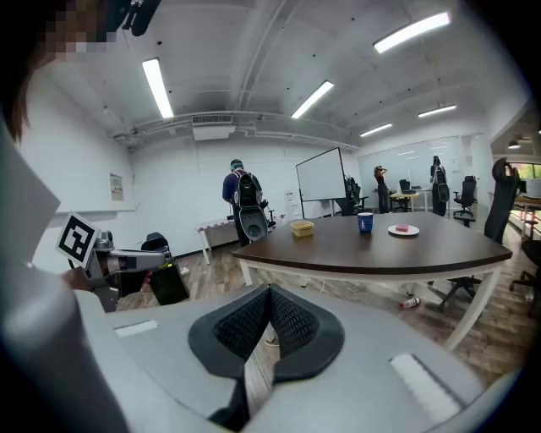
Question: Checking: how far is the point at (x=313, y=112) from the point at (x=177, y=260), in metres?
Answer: 6.12 m

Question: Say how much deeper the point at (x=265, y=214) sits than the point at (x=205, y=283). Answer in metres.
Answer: 2.10 m

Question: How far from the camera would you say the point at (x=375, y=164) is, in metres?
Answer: 4.29 m

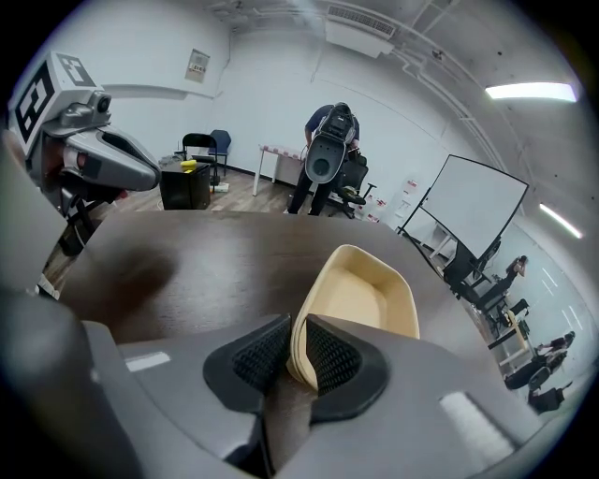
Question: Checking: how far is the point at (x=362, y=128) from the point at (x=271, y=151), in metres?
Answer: 1.75 m

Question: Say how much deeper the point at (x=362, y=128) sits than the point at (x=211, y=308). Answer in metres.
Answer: 1.89 m

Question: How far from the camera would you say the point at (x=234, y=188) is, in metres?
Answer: 2.11 m

